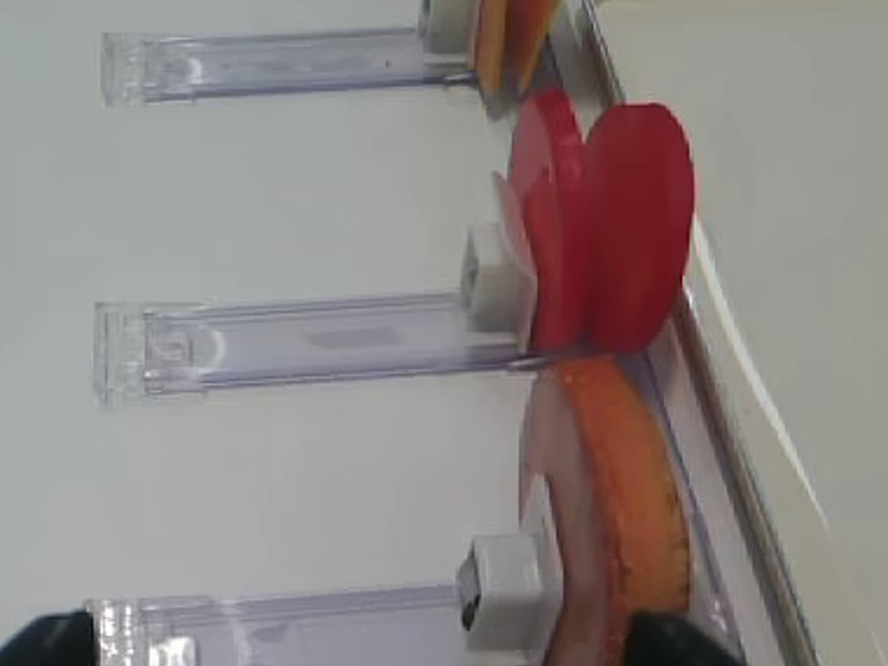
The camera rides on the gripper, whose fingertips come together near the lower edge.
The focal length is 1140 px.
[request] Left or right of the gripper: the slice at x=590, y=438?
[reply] Right.
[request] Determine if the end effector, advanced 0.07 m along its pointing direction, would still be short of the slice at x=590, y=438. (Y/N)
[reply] Y.
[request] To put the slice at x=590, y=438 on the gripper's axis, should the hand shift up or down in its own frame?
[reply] Down.
